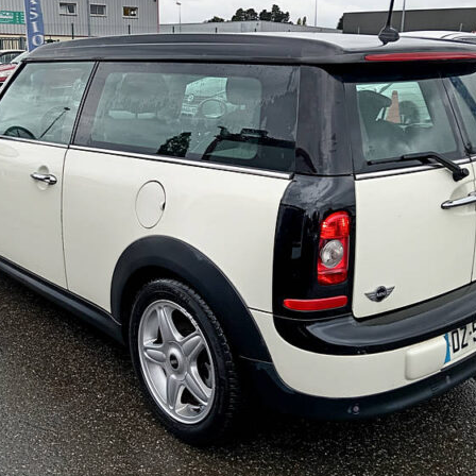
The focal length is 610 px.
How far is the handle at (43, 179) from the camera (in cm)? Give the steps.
Edge pixels: (31, 174), (57, 181)
Real span ≈ 12.1 cm
Span in pixels = √((57 - 31)² + (181 - 174)²) = 27 px
Depth = focal length · real span / span in pixels = 610 · 12.1 / 27 = 273.4 cm
